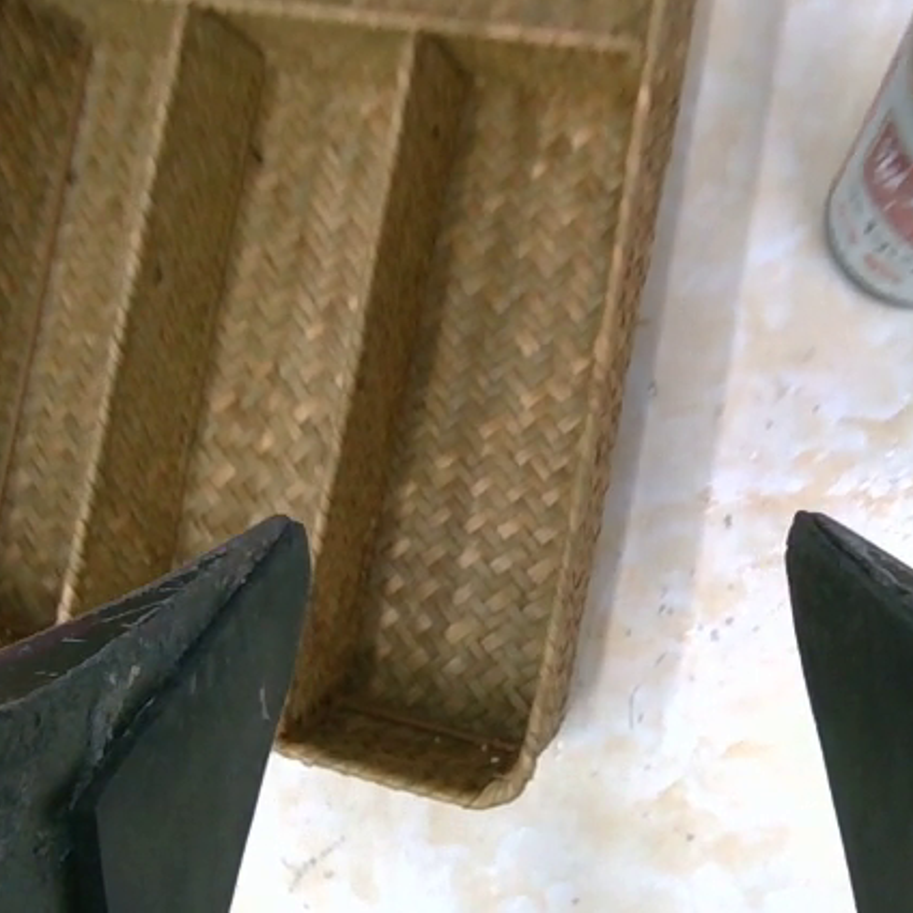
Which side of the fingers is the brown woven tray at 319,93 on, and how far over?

Left by 98 mm.

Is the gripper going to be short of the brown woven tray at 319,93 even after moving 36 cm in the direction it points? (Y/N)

N.

